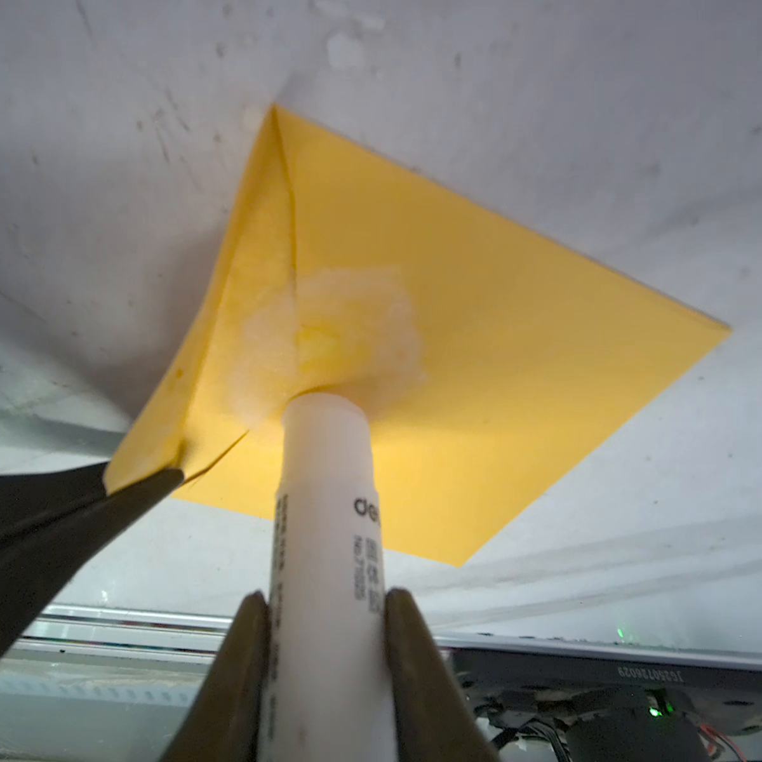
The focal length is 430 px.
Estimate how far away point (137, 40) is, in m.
0.07
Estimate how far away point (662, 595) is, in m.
0.18
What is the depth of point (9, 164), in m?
0.08
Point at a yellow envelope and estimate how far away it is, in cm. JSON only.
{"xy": [383, 294], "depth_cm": 9.5}
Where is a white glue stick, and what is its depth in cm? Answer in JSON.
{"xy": [327, 694], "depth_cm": 7.1}
